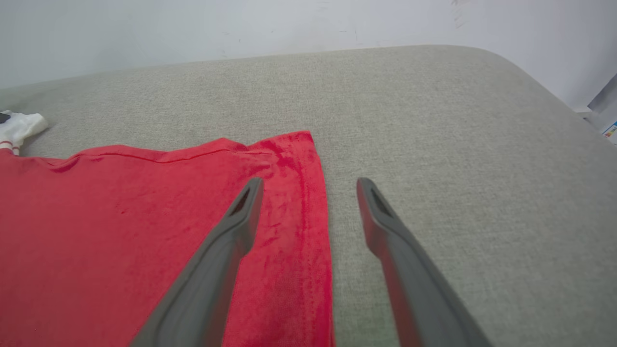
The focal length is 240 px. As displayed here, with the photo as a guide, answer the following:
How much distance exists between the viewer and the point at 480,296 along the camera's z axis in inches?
4.99

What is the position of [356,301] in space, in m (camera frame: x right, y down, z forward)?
(0.027, 0.071, 0.128)

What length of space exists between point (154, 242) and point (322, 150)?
13.5 centimetres

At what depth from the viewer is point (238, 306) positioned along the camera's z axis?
4.93 inches

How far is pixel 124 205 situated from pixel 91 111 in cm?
16.9

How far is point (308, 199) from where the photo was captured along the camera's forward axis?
0.160 meters

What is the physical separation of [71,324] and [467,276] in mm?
225

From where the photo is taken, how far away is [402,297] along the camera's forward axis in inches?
2.55

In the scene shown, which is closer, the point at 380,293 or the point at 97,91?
the point at 380,293

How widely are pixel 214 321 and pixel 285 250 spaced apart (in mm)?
84

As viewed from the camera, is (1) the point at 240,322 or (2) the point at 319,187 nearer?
(1) the point at 240,322

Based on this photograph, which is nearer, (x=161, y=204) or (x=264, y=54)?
(x=161, y=204)

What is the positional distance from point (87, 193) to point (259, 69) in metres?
0.223

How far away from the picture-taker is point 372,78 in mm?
270

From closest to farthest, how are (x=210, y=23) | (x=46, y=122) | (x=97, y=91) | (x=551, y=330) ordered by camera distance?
(x=551, y=330), (x=46, y=122), (x=97, y=91), (x=210, y=23)

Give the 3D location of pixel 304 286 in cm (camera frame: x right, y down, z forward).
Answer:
(-0.2, 6.3, 13.0)

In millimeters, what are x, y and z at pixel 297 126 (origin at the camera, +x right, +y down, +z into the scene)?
(-9, -41, 217)

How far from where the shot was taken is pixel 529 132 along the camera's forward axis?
0.207 metres

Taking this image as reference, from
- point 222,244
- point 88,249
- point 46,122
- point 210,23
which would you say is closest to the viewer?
point 222,244

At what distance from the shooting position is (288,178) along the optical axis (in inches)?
6.84

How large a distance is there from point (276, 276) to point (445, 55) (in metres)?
0.348

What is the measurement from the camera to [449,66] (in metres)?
0.289

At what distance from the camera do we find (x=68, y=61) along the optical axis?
0.483 meters
